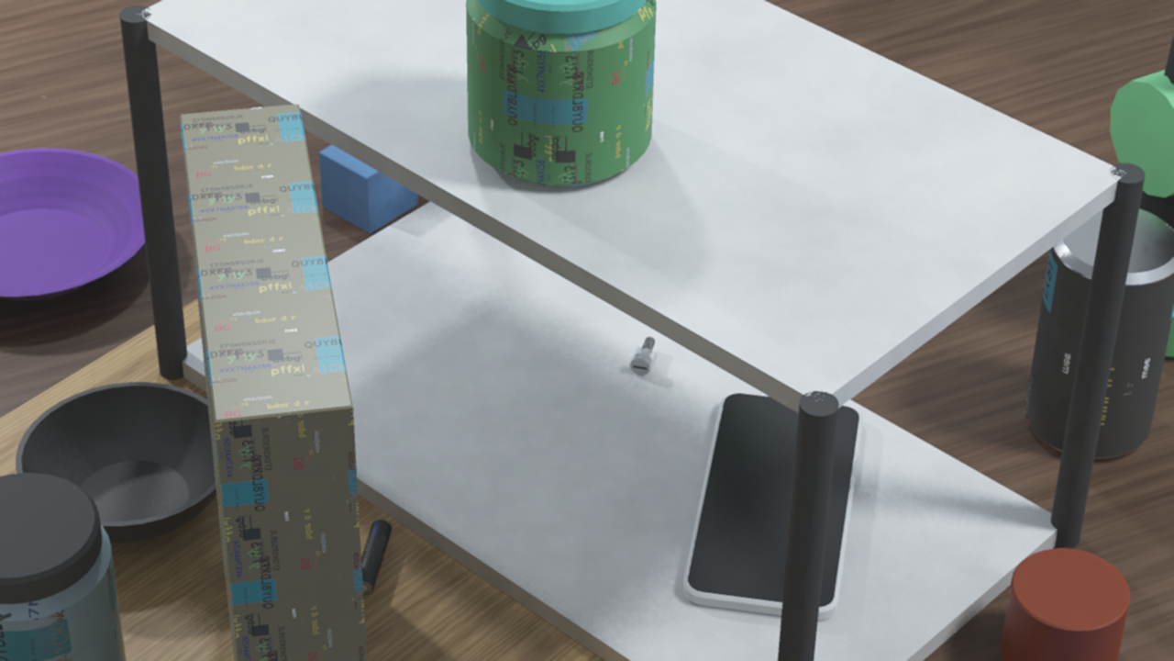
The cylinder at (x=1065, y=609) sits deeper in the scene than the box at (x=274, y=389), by 0.23 m.
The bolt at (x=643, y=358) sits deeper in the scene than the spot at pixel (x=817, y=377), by 0.33 m.
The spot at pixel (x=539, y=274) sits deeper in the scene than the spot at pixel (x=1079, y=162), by 0.28 m.
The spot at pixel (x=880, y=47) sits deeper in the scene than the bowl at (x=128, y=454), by 0.33 m.
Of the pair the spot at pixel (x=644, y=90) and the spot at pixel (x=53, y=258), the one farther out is the spot at pixel (x=53, y=258).
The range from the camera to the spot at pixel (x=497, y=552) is 1.29 m.
